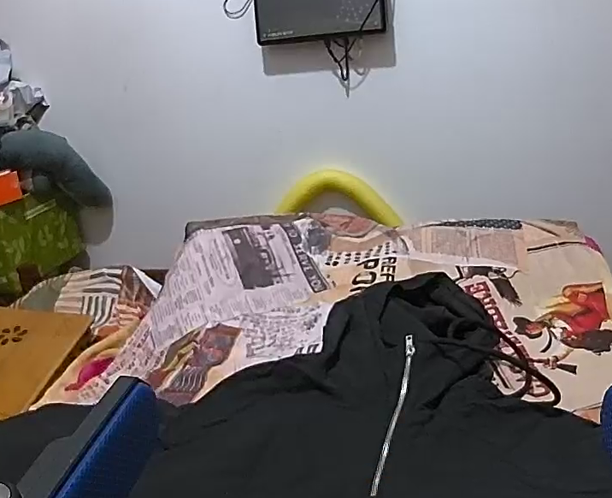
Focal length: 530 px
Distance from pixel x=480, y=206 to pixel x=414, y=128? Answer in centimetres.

32.7 centimetres

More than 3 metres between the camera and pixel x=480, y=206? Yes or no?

no

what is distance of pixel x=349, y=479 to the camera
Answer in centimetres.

45.8 centimetres

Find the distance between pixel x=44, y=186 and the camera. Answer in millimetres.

1705 millimetres

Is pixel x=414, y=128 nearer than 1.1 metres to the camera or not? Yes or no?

no

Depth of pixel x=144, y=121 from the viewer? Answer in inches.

70.2 inches

